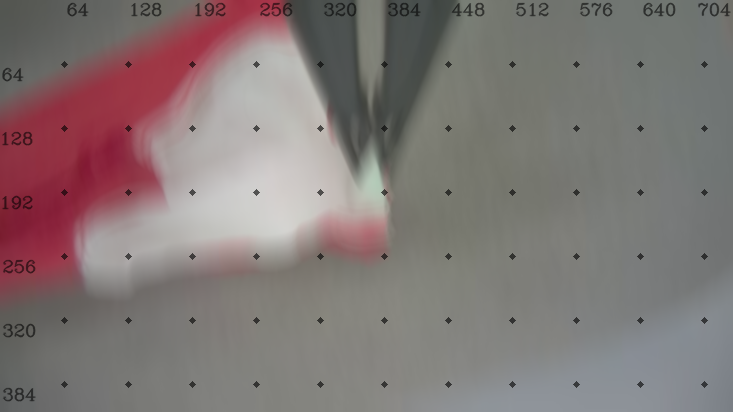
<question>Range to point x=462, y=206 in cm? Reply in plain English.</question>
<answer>Roughly 24 centimetres from the viewpoint.</answer>
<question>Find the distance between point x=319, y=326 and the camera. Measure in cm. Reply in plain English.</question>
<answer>About 26 centimetres.</answer>
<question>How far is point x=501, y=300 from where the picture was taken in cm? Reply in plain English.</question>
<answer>26 centimetres from the camera.</answer>
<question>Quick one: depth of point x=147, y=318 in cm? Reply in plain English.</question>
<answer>It's roughly 26 centimetres from the lens.</answer>
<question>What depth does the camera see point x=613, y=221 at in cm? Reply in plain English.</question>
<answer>25 centimetres from the camera.</answer>
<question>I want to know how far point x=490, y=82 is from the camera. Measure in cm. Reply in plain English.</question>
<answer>Point x=490, y=82 sits about 22 centimetres away.</answer>
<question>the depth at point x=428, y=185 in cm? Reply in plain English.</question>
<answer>Roughly 23 centimetres from the viewpoint.</answer>
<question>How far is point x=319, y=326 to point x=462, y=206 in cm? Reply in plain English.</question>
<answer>It's about 17 centimetres.</answer>
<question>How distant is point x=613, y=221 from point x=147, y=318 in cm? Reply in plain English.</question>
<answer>Roughly 45 centimetres.</answer>
